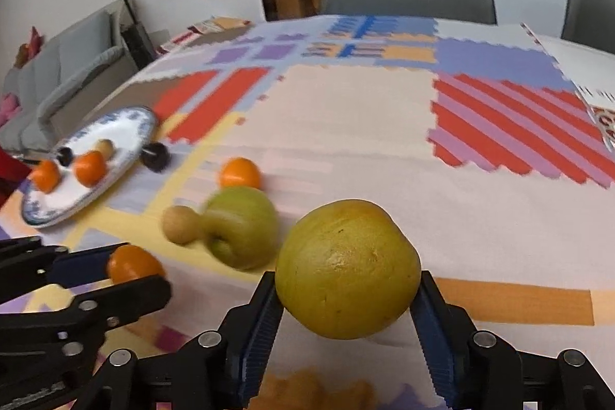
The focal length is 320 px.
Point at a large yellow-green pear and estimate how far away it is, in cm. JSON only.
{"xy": [348, 271], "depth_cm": 8.8}
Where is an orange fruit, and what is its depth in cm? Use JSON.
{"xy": [130, 262], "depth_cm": 12.8}
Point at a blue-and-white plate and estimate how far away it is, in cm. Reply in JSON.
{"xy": [130, 126], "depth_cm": 33.2}
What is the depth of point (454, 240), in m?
0.190
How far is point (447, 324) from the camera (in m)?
0.080
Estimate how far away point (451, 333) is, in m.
0.076
